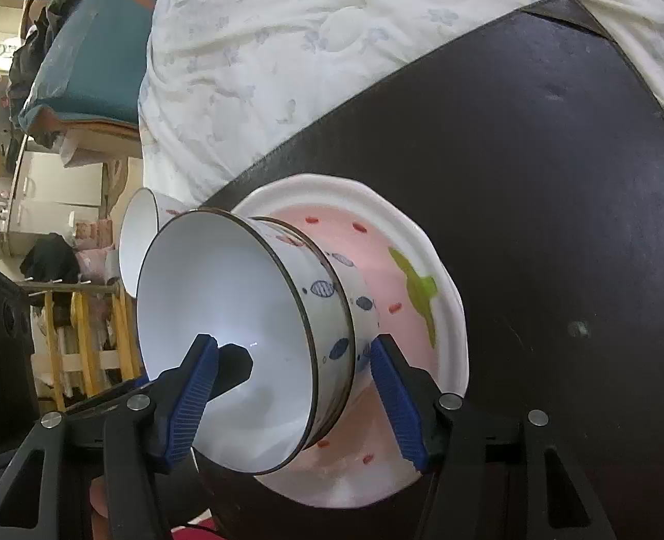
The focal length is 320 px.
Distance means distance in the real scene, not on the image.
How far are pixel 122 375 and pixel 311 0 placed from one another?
167.4 cm

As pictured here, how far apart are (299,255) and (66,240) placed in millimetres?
2351

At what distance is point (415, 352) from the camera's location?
15.1 cm

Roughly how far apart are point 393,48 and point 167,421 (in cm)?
25.0

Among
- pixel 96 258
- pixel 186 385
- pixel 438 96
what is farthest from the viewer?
pixel 96 258

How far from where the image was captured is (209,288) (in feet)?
0.506

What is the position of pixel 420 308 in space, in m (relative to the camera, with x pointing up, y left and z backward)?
(-0.018, -0.043, -0.147)

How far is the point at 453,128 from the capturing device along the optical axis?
0.542 ft

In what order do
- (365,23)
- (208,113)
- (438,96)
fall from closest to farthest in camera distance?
(438,96) → (365,23) → (208,113)

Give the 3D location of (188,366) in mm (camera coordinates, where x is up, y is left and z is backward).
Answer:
(-32, 46, -91)

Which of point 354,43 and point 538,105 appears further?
point 354,43

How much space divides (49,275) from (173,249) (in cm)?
210.4

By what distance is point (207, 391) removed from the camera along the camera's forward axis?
0.322ft

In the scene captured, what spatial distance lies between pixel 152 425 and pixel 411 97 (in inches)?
8.48

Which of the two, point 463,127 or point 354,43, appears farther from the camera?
point 354,43

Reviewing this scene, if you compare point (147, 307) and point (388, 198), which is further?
point (388, 198)

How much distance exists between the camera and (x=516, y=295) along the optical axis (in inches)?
5.69

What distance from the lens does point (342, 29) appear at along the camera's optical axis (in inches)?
8.36

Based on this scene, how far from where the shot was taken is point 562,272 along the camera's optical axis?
13.0 centimetres

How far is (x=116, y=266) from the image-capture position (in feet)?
4.556

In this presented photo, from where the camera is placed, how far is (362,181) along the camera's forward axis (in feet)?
0.661

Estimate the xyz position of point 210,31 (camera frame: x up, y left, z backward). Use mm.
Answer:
(324, 153, -315)

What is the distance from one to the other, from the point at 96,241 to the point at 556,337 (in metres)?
2.411
